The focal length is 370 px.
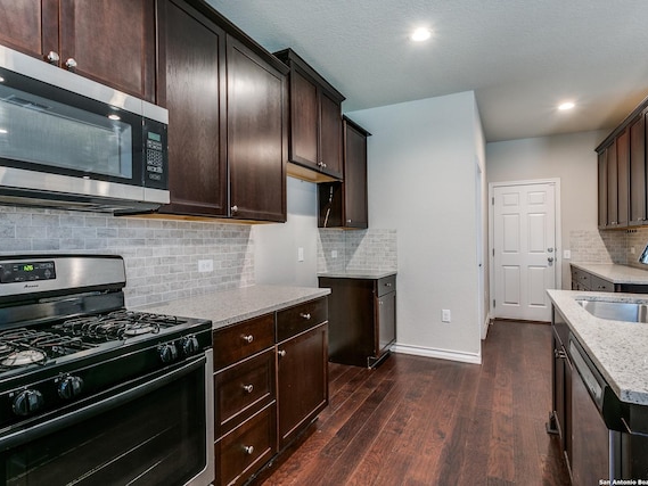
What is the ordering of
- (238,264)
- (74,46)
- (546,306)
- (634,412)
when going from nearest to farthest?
1. (634,412)
2. (74,46)
3. (238,264)
4. (546,306)

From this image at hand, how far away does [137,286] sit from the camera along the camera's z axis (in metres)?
1.88

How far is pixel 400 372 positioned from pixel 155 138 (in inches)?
108

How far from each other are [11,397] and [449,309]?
3.39 meters

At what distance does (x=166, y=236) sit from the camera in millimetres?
2049

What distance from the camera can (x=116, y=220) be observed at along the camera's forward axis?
1.79 meters

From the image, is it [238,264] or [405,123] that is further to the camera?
[405,123]

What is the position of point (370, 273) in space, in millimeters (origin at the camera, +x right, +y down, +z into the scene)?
(468, 307, 3648)

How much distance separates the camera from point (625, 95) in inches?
140

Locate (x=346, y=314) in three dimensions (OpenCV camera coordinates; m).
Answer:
(0.22, 0.69, 3.52)

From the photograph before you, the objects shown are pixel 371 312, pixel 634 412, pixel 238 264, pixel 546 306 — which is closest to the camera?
pixel 634 412

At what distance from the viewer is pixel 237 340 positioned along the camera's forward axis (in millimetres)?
1679

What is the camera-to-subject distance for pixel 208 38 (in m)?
1.91

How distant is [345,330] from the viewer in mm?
3535

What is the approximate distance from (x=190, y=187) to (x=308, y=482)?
1578 mm

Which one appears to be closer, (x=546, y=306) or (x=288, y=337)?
(x=288, y=337)

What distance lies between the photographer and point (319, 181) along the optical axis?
3514mm

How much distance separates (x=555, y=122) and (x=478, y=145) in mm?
1183

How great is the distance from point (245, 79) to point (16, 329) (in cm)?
164

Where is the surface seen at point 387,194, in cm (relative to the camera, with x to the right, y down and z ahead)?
(69, -53, 394)

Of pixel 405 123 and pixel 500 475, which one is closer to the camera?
pixel 500 475

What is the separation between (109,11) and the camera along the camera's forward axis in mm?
1452

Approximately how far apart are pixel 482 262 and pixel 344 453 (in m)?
2.99
